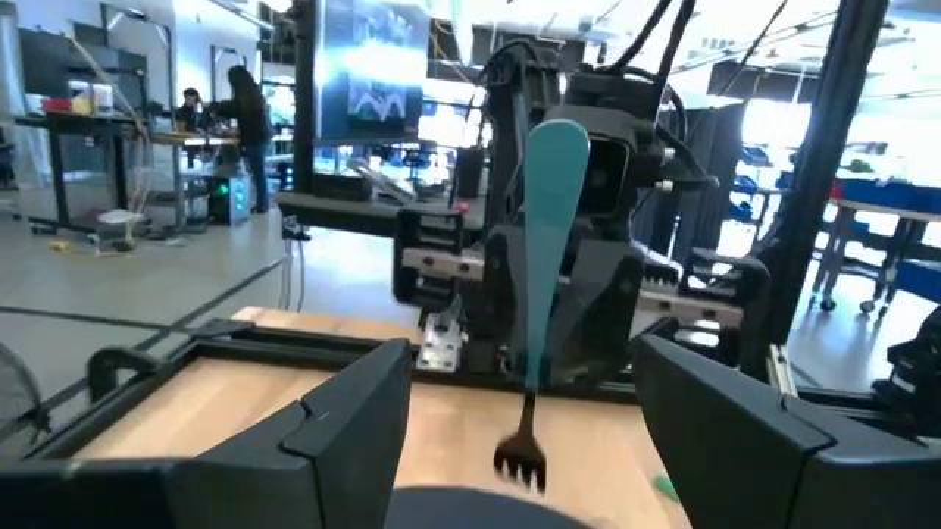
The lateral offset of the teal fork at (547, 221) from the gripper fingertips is 1.2 centimeters to the right.
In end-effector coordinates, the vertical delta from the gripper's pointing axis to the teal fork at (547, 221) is 1.9 centimeters up.
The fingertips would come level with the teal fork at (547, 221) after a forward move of 4.6 centimeters.
